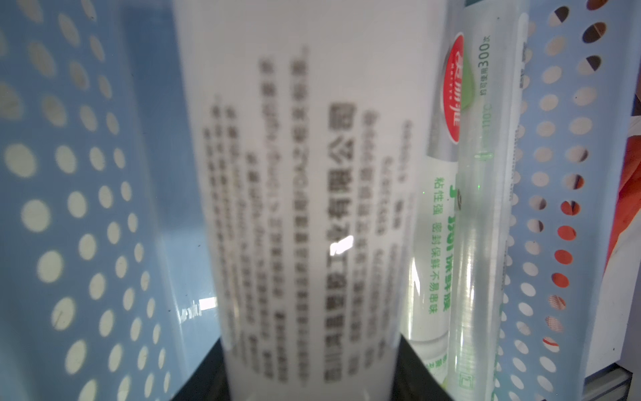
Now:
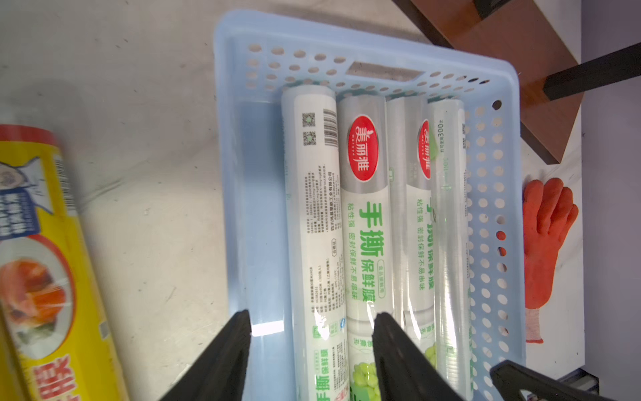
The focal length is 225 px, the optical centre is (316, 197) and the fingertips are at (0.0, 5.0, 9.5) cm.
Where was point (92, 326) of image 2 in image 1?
out of view
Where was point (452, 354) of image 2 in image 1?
[467, 388]
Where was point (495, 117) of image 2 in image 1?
[587, 27]
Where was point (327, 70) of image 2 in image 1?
out of view
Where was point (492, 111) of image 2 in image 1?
[582, 16]
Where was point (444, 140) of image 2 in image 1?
[488, 74]
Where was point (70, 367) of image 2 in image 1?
out of view
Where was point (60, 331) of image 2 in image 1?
out of view
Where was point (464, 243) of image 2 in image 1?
[501, 241]
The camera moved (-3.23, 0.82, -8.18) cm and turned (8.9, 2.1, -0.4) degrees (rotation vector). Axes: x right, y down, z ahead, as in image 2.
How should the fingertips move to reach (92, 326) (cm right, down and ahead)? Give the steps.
In image 1: out of view, so can't triangulate
Estimated depth: about 15.4 cm
Right of the camera: about -15.4 cm
Down from the camera: about 8.3 cm
Offset = (right, down, depth) - fingertips = (-15.4, 8.3, 15.4) - (0.0, 5.0, 9.5) = (-15.4, 3.3, 5.9) cm
Would the fingertips close on that exact spot? no
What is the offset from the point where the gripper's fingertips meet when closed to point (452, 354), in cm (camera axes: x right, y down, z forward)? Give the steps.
In image 1: (467, 388)
Lens distortion: small
Corrected for the turn = (467, 388) rotated by (-8.9, -2.1, 0.4) degrees = (477, 453)
Disparity in y = 453 - 354 = 99 px
Pixels from centre = 453 - 197 = 256 px
Depth = (focal length * move down - pixels from centre * move ahead) / disparity = (225 * 0.82 - 256 * (-8.18)) / 99 = (184.5 - (-2094.08)) / 99 = 2278.58 / 99 = 23.0 cm
Right of the camera: about 14.0 cm
Down from the camera: about 15.1 cm
Offset = (right, down, depth) - fingertips = (14.0, 15.1, 23.0) - (0.0, 5.0, 9.5) = (14.0, 10.1, 13.5) cm
Would the fingertips close on that exact spot? no
